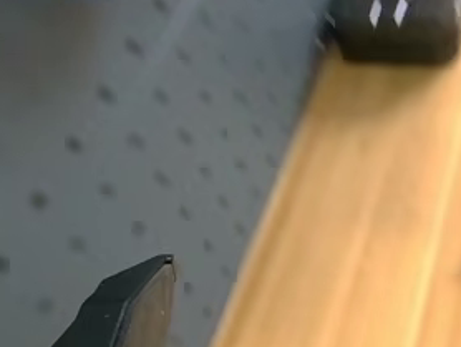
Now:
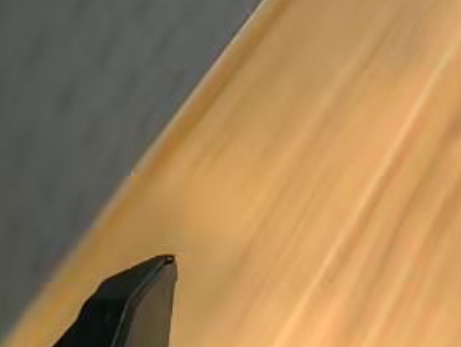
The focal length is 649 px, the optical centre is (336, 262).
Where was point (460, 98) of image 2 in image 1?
out of view
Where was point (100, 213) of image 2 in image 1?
out of view
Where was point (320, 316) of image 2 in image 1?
out of view
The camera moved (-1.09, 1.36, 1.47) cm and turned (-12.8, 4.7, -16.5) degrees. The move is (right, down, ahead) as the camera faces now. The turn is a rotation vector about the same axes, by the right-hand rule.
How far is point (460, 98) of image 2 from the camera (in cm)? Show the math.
In image 1: out of view, so can't triangulate
Estimated depth ≈ 32.2 cm
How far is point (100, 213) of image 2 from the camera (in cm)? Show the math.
In image 1: out of view, so can't triangulate
Estimated depth ≈ 28.3 cm
